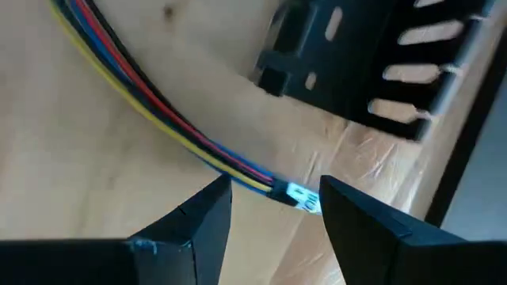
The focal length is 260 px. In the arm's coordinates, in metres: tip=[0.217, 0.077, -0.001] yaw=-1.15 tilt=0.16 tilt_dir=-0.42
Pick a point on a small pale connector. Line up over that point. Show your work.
Small pale connector: pixel (300, 195)
Spot straight below the gripper: (272, 175)
Offset right in the image: about 0.014 m
Offset up in the image: about -0.010 m
Image right, in the arm's axes = (cos(yaw), sin(yaw)) = (cos(-1.15), sin(-1.15)) = (0.408, -0.913)
Image up, in the arm's axes = (-sin(yaw), cos(yaw)) = (0.913, 0.408)
Move = offset right * image right + offset up * image up = 0.014 * (0.408, -0.913) + (-0.010) * (0.913, 0.408) = (-0.003, -0.017) m
New position = tip + move = (0.217, 0.077) + (-0.003, -0.017) = (0.214, 0.060) m
Length of the move = sqrt((-0.003)^2 + (-0.017)^2) = 0.017 m
Lined up before the move (within 0.02 m)? 0.017 < 0.02, so yes
